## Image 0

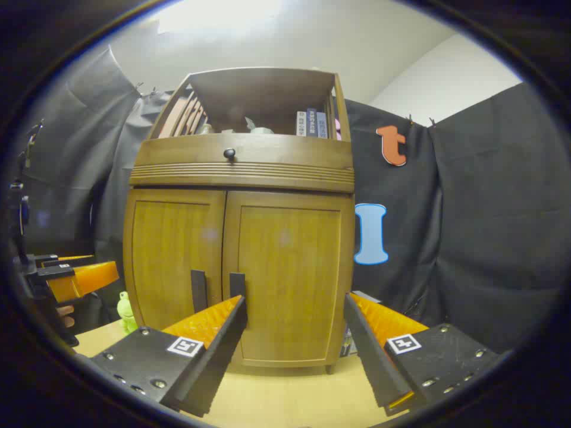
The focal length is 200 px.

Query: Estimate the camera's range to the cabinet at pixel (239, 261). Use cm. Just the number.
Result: 37
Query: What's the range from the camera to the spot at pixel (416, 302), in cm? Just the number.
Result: 75
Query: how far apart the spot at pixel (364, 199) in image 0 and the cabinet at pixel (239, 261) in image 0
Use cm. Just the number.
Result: 76
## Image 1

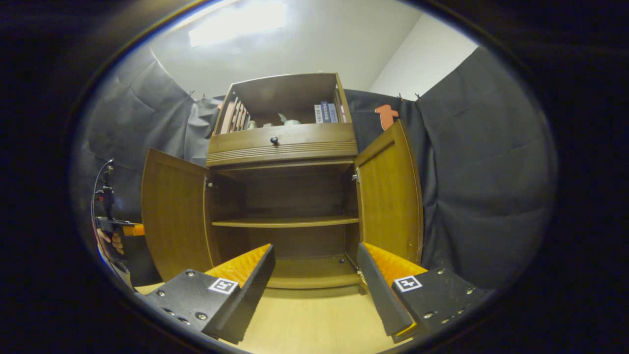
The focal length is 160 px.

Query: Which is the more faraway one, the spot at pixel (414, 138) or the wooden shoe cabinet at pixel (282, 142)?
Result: spot at pixel (414, 138)
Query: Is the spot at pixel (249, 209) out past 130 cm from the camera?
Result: Nope
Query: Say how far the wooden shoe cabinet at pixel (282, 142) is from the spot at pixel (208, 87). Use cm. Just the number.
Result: 225
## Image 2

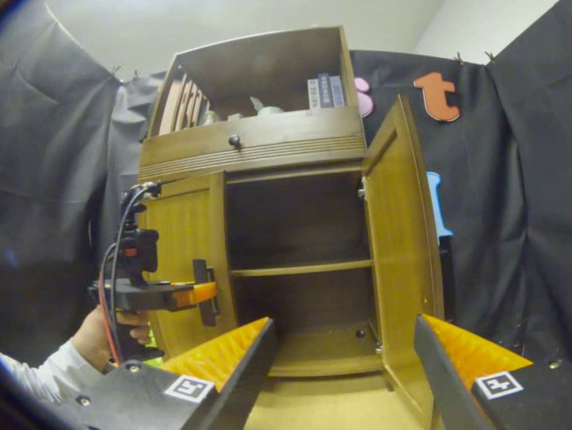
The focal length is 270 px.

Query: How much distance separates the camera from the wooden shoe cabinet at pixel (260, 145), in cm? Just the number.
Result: 51
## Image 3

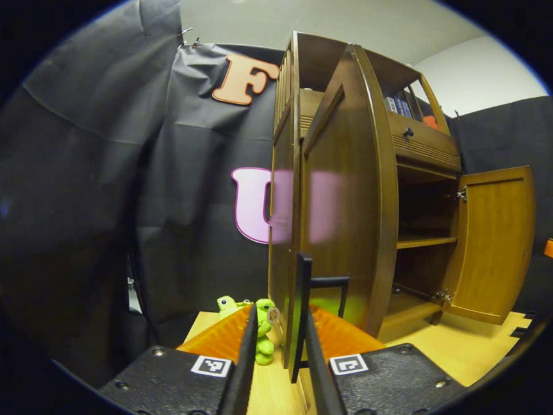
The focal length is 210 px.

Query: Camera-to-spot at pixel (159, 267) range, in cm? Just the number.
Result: 52
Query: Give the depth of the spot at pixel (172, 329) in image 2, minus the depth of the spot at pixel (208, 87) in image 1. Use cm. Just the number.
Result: -98
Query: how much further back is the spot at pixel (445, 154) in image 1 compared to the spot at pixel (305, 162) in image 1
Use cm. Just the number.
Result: 27
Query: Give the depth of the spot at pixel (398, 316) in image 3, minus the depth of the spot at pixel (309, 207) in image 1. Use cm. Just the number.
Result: -28
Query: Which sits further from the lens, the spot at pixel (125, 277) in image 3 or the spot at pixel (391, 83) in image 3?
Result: spot at pixel (391, 83) in image 3
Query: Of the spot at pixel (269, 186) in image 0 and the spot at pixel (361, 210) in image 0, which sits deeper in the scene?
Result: spot at pixel (361, 210) in image 0
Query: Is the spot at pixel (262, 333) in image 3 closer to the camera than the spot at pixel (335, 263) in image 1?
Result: Yep
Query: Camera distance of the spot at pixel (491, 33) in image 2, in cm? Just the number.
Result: 78
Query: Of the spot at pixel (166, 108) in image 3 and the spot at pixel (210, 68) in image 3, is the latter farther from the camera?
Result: Yep
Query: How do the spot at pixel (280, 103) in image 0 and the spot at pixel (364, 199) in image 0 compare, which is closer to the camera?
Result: spot at pixel (280, 103) in image 0
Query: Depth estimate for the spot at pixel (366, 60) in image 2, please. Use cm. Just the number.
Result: 95
